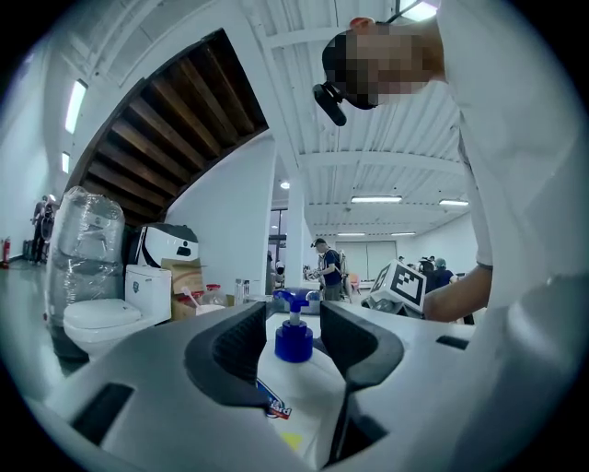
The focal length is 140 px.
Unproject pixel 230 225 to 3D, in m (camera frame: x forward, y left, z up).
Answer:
(1.395, 0.682, 0.096)

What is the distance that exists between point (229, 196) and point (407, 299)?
5.603 feet

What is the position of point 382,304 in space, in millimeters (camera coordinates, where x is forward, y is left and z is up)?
(174, -130, -104)

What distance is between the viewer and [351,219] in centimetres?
435.9

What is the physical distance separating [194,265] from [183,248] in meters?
0.240

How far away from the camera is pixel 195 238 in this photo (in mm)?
1270

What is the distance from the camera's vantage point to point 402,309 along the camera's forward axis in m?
0.141

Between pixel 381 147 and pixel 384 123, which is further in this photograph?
pixel 381 147

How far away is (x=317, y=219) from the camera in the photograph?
462.8cm

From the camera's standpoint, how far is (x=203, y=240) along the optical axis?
55.44 inches

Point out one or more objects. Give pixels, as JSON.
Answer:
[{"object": "bottle", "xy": [300, 385]}]

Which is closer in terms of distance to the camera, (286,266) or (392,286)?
(392,286)

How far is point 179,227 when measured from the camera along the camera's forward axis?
3.552 ft

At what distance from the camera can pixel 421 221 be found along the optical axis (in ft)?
12.720

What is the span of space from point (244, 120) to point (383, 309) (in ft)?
6.517

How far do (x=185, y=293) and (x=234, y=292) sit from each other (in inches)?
41.19

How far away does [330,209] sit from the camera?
401.0 centimetres

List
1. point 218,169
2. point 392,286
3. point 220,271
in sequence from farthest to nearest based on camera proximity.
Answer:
1. point 218,169
2. point 220,271
3. point 392,286
